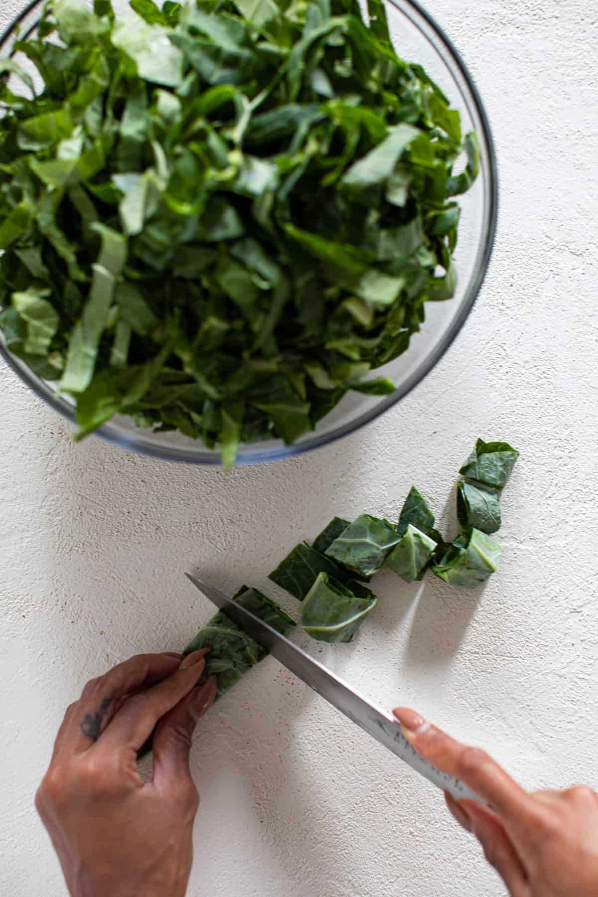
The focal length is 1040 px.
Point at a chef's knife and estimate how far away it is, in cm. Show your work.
Position in the image: (334, 691)
Edge pixels: (189, 576), (482, 802)
Apparent span = sqrt((482 - 189)**2 + (802 - 576)**2) = 370 px
Real span ~ 18.5 cm
Distance = focal length * real span / apparent span = 1040 * 18.5 / 370 = 52.0 cm
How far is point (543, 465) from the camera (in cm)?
55.1
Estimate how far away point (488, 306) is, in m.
0.54
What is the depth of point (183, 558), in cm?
55.3
